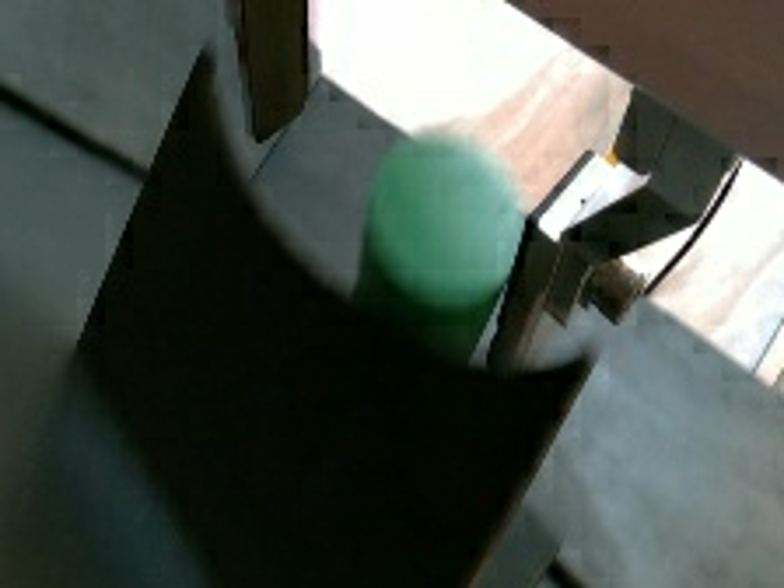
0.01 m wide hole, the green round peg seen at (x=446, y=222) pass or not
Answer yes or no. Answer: no
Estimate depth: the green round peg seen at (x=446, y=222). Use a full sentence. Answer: The distance between the lens and the green round peg seen at (x=446, y=222) is 0.110 m.
